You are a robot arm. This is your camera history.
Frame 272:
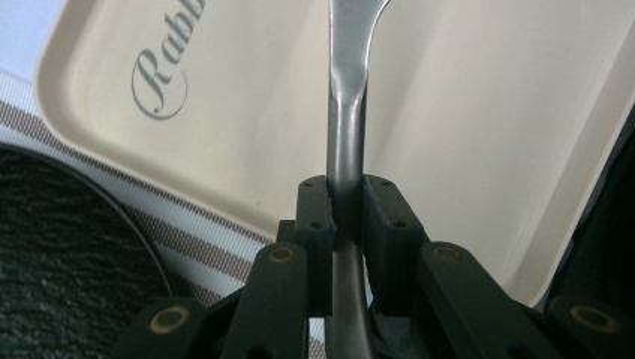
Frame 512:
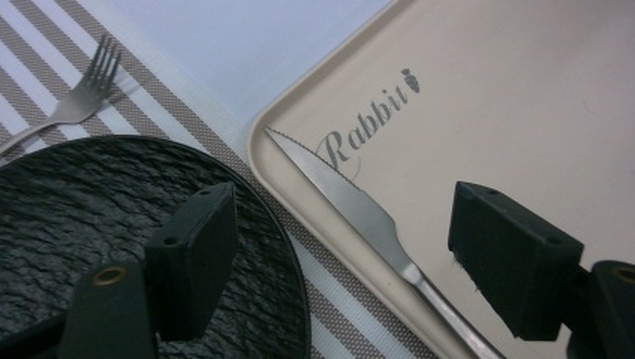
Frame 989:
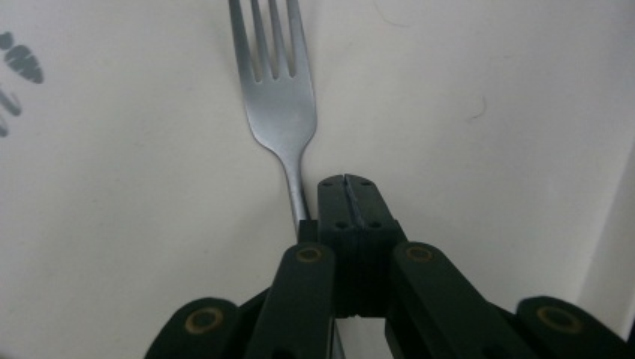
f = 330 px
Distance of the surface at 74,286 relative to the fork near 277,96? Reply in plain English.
Roughly 9.0 cm in a straight line.
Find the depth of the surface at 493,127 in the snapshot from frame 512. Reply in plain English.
The depth is 21.8 cm.
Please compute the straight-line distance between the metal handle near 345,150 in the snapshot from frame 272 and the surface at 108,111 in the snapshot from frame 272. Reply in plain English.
They're about 14.0 cm apart.
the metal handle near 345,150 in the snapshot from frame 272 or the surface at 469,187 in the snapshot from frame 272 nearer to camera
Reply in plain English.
Going with the metal handle near 345,150 in the snapshot from frame 272.
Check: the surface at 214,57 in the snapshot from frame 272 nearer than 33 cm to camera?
yes
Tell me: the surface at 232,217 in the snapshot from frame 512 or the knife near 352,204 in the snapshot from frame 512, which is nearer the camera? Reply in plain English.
Pretty sure it's the surface at 232,217 in the snapshot from frame 512.
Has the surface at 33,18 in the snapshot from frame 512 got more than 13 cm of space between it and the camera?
yes
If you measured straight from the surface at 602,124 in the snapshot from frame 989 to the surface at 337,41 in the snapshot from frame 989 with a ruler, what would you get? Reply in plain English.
Roughly 10.8 cm.
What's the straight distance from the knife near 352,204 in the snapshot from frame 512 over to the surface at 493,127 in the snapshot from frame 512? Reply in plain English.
Close to 11.2 cm.
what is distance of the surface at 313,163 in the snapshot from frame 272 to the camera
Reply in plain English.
It's about 16.6 cm away.
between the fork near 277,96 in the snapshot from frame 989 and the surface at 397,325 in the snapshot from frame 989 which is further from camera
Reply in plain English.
The fork near 277,96 in the snapshot from frame 989 lies farther out.
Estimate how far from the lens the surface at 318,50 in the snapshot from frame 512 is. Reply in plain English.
Depth: 23.4 cm.
